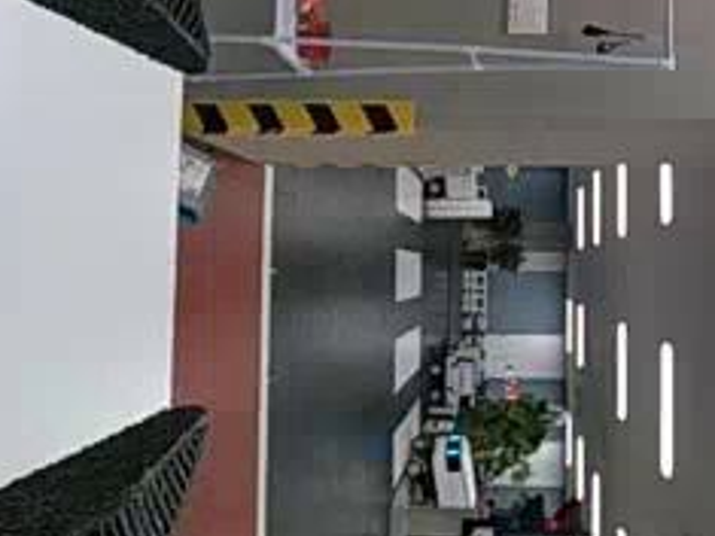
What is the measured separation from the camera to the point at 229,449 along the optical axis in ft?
9.344

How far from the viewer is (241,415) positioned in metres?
2.959

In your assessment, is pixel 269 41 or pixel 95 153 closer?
pixel 95 153

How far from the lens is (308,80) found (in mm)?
2154

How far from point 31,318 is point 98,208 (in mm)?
98

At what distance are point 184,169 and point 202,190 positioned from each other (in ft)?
0.300

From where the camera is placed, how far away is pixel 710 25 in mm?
1876

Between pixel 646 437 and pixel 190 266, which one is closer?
pixel 190 266

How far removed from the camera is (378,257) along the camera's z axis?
235.16 inches

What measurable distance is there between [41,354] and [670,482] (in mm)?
6513

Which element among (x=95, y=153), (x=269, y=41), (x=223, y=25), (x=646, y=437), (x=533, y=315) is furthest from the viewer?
(x=533, y=315)

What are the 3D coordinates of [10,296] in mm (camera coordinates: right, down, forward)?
(-204, 16, 436)

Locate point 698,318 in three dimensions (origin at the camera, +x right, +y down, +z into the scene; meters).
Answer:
(2.793, 0.423, 5.054)

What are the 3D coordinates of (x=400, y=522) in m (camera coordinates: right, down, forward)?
(0.449, 2.530, 6.693)

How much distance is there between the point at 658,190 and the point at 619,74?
16.435 ft

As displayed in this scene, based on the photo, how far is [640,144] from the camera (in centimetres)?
224.2

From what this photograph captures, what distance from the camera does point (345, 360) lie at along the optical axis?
4.778m

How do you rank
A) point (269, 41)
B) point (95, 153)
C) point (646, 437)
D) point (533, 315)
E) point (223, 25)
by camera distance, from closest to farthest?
point (95, 153)
point (269, 41)
point (223, 25)
point (646, 437)
point (533, 315)

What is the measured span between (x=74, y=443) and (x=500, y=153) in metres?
2.208

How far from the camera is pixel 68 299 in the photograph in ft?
1.587

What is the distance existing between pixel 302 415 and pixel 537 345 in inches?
272.04

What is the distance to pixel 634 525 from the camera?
7.434 meters

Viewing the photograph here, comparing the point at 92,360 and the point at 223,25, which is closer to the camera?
the point at 92,360
